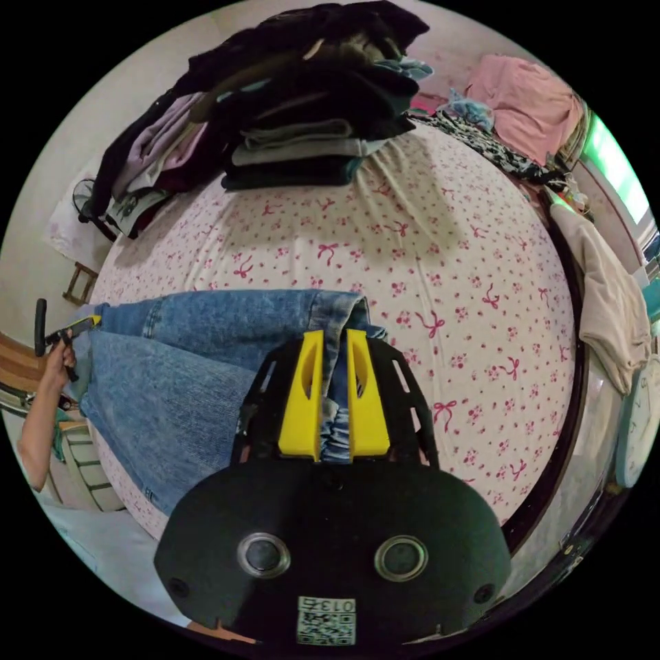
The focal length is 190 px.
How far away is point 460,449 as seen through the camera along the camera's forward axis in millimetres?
175

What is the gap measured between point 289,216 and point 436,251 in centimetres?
24.3

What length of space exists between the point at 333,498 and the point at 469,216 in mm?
407

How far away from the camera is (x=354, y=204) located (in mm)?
277

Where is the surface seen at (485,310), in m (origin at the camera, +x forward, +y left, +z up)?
(0.210, -0.207, 0.035)

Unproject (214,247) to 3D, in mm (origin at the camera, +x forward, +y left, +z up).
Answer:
(295, 217, 163)

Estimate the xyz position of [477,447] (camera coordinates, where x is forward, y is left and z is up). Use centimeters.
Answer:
(17.2, -17.8, -13.5)

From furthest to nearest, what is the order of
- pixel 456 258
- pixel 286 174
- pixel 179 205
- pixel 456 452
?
pixel 179 205 → pixel 286 174 → pixel 456 258 → pixel 456 452

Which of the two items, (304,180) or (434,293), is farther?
(304,180)

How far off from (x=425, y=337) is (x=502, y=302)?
0.140m

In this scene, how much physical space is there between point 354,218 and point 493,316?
24.9cm

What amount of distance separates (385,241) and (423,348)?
158 millimetres

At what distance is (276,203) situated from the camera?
30.2cm

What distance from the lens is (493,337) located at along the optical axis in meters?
0.200

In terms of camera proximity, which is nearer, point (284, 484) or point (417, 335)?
point (284, 484)

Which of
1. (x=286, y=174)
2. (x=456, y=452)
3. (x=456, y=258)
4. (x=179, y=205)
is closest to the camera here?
(x=456, y=452)

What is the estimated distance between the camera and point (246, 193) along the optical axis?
327mm

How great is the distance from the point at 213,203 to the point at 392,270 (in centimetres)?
43.6

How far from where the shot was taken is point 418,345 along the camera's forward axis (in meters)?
0.212

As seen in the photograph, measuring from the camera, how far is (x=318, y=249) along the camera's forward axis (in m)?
0.261

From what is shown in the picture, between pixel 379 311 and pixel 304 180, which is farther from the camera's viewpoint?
pixel 304 180

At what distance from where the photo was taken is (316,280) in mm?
249

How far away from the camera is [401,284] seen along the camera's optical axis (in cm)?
23.3
